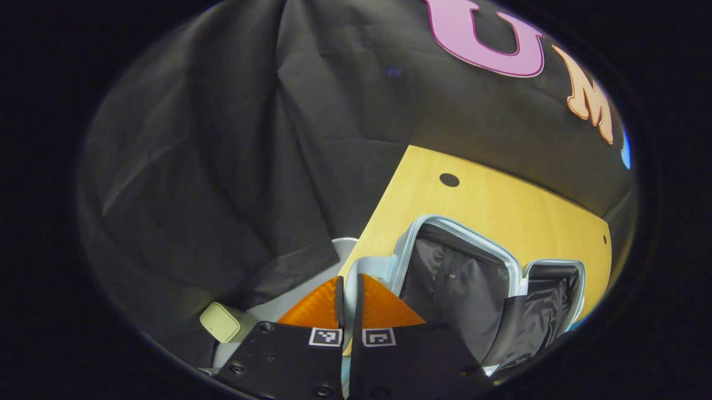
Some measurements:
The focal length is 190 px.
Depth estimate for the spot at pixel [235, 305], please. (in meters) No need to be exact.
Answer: 0.63 meters
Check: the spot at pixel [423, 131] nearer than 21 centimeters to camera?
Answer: no
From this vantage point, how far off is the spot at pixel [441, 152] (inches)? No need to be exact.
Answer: 20 inches
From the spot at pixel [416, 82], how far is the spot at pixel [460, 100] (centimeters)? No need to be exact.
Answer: 12 centimeters
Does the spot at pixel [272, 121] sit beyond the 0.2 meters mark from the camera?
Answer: yes
